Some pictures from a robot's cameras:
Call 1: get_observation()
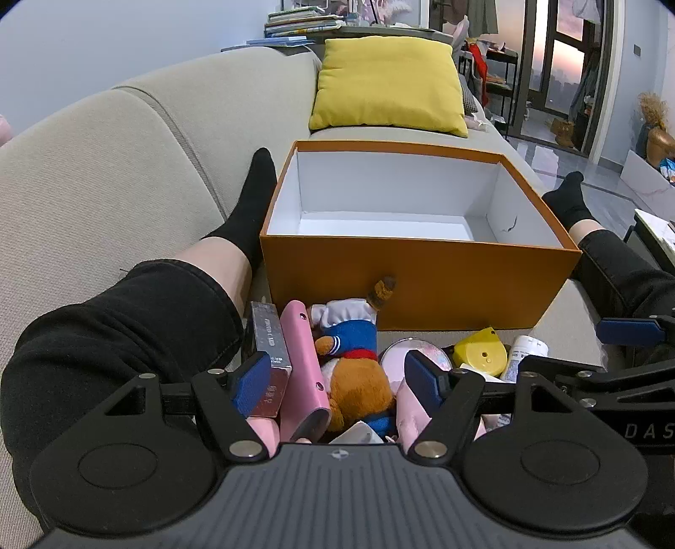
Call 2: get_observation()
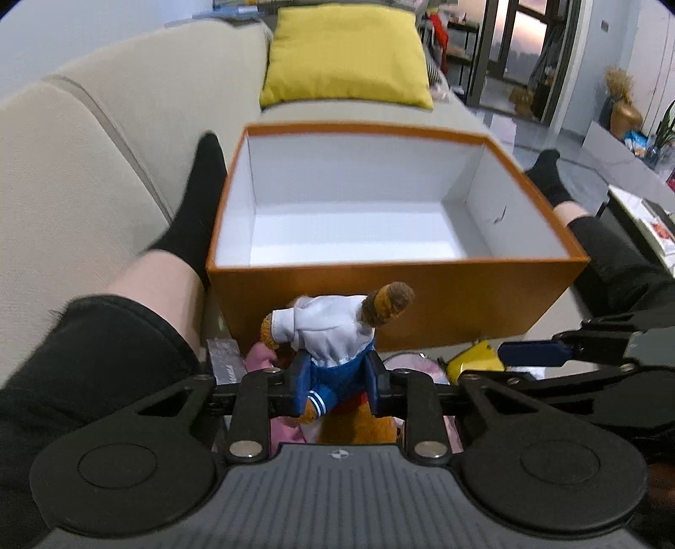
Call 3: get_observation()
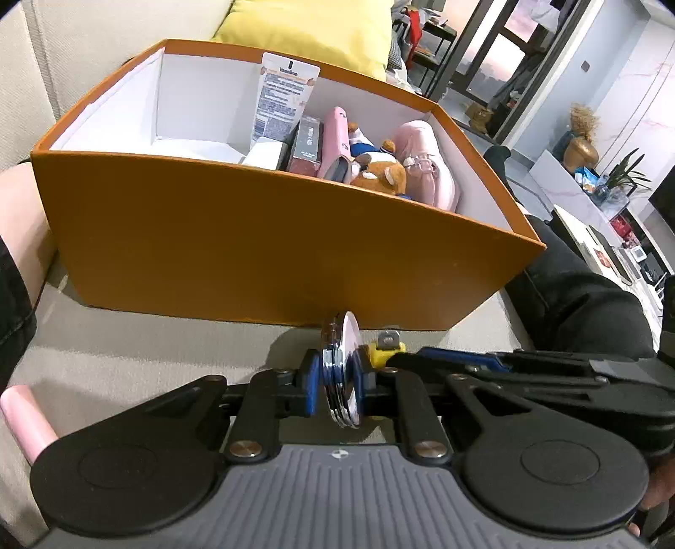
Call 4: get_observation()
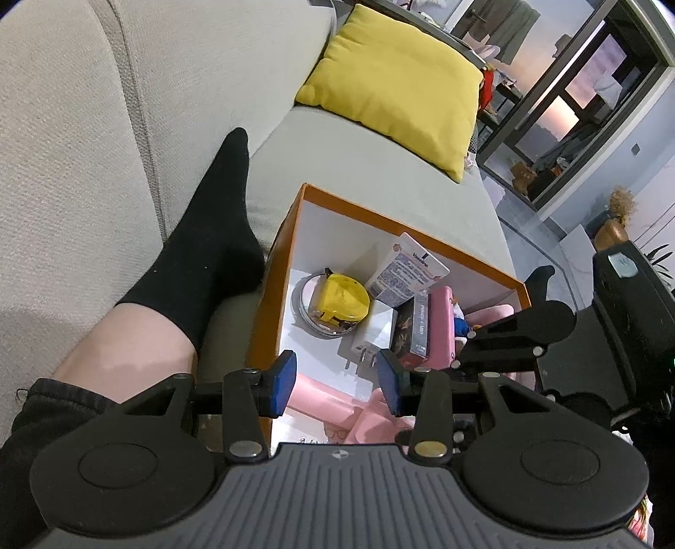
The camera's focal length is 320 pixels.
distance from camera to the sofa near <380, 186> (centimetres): 55
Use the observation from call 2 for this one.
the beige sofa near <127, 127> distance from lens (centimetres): 28
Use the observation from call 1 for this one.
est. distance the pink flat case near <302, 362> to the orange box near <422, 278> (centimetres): 12
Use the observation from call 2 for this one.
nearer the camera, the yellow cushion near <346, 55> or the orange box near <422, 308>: orange box
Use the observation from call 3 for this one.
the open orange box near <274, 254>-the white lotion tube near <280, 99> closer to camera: open orange box
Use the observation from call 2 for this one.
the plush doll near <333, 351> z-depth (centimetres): 14
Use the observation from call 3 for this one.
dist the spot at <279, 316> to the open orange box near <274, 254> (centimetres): 6
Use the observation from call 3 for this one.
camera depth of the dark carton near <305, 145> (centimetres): 26
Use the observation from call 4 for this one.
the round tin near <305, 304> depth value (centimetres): 32
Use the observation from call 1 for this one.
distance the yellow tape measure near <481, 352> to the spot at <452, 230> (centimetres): 21
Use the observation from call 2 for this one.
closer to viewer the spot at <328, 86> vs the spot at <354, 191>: spot at <354, 191>
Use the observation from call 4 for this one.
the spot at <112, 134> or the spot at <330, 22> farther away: spot at <330, 22>
